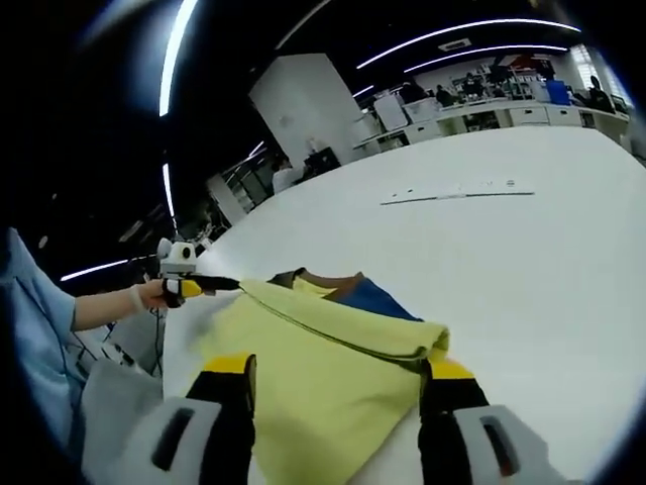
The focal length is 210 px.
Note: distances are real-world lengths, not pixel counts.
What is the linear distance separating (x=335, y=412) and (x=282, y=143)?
3501 mm

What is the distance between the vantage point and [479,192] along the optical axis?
0.27 metres

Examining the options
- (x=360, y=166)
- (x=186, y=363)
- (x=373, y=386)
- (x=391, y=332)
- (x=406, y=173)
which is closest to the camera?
(x=373, y=386)

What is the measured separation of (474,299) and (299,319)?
7.07 inches

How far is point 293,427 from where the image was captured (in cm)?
12.6

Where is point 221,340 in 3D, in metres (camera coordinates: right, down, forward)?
(-0.181, 0.133, 0.292)

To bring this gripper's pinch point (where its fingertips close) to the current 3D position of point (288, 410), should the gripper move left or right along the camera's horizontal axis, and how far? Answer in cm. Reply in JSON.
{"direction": "left", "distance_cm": 4.9}

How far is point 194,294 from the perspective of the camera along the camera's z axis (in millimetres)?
315

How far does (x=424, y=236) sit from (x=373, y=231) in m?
0.10

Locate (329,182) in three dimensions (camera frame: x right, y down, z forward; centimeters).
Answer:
(-1.8, -32.0, 87.1)

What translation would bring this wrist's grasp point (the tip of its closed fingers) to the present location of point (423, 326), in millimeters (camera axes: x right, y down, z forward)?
(52, -6, 9)

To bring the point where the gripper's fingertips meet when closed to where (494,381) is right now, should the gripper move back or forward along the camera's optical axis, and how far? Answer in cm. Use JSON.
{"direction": "back", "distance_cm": 3.3}

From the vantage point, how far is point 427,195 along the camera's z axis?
345 millimetres

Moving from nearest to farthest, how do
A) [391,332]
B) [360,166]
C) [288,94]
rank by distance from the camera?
[391,332]
[360,166]
[288,94]

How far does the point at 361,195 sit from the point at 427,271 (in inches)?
13.55

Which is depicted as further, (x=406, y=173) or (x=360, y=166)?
(x=360, y=166)

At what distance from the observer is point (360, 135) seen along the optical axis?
2279mm

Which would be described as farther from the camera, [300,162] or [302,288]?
[300,162]

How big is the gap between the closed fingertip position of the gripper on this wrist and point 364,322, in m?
0.05

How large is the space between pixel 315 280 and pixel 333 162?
2427 mm

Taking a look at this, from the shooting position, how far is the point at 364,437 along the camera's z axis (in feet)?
0.33

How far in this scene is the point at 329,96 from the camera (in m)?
2.44

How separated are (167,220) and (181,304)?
5.78 metres

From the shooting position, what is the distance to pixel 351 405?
0.405 ft

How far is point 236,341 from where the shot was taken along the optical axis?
26.6 centimetres

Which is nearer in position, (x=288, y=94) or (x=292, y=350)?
(x=292, y=350)

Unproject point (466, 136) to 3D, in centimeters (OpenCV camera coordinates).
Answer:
(46.7, -42.3, 55.4)
